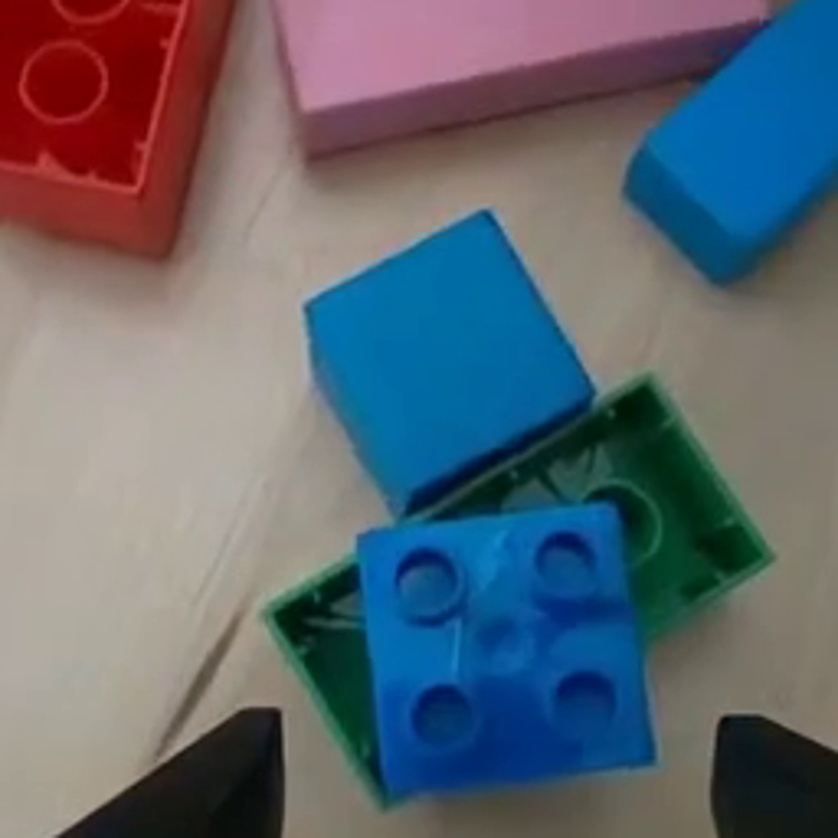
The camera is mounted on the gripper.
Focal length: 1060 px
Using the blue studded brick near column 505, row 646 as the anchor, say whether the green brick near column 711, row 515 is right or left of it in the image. right
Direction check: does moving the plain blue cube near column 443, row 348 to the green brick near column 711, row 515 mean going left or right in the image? right
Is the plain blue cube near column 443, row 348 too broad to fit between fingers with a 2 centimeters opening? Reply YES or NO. YES
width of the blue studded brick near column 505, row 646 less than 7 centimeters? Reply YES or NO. YES
